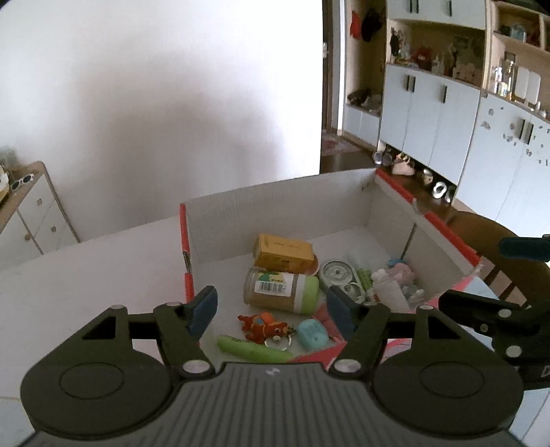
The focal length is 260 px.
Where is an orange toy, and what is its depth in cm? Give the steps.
Position in the image: (263, 325)
Endpoints: (242, 331), (288, 324)
Size in pixels = sqrt((288 - 242)^2 + (331 - 324)^2) = 47 px
True size: about 5.1 cm
Distance from the camera = focal length * true size / size in pixels = 260 * 5.1 / 47 = 28.2 cm
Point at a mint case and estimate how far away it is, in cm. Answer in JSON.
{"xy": [311, 334], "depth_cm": 24.8}
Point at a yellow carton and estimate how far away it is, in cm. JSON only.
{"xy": [283, 253], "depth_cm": 30.2}
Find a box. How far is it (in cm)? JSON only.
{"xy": [443, 227], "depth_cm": 23.9}
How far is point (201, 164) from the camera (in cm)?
105.5
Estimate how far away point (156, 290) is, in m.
0.326
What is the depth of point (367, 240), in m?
0.377
